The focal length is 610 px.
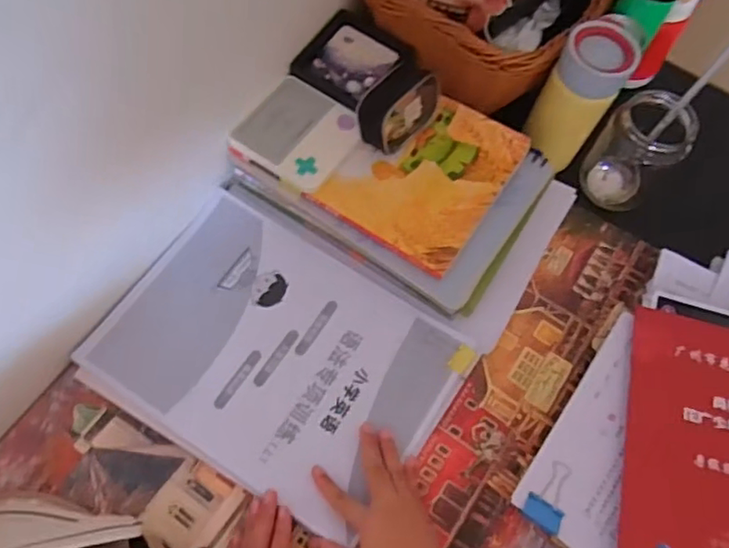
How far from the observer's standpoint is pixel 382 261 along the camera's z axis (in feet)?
1.78

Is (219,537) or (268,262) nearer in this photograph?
(219,537)

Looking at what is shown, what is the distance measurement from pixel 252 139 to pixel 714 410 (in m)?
0.47

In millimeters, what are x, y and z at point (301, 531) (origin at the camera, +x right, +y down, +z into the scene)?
(-52, 211, 498)

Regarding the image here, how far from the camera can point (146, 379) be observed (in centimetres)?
53.0

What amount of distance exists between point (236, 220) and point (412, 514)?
0.32 meters

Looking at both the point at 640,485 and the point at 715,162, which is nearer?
the point at 640,485

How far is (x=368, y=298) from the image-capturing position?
56.9cm

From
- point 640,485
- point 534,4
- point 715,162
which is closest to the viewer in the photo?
point 640,485

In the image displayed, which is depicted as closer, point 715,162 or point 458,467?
point 458,467

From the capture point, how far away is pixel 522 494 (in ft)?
1.62

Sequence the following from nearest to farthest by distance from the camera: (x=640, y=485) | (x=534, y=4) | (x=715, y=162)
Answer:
(x=640, y=485)
(x=534, y=4)
(x=715, y=162)

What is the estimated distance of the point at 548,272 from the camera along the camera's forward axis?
1.988ft

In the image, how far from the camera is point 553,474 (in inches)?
19.88

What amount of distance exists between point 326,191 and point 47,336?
0.894 feet

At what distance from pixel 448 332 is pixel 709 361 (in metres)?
0.23

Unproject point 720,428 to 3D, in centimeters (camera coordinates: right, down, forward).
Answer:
(30.3, 13.1, 51.7)

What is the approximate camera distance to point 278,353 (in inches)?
21.56

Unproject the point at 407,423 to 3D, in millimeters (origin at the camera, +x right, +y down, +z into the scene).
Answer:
(37, 129, 523)

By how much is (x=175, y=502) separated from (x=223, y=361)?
12.2 centimetres

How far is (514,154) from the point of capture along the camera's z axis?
0.57 metres

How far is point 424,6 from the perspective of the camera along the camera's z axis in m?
0.55

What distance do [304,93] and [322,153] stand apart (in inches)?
2.83
